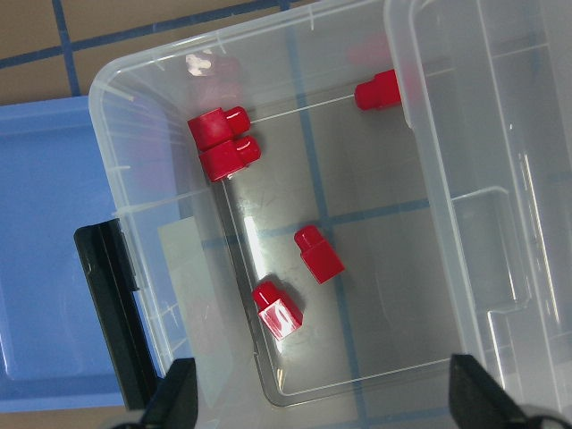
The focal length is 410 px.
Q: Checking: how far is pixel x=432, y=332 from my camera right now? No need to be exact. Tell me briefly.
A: Its depth is about 46 cm.
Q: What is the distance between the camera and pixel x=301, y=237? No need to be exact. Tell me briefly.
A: Maybe 43 cm.
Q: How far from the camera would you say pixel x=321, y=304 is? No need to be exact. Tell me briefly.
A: Roughly 46 cm from the viewpoint.
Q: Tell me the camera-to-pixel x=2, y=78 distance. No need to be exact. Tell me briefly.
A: That's 45 cm.
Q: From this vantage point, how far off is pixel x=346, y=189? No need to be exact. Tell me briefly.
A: Around 44 cm.
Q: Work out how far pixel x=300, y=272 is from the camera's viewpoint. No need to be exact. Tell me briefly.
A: About 46 cm.
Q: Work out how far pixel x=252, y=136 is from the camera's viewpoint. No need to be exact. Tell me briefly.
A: Around 44 cm.
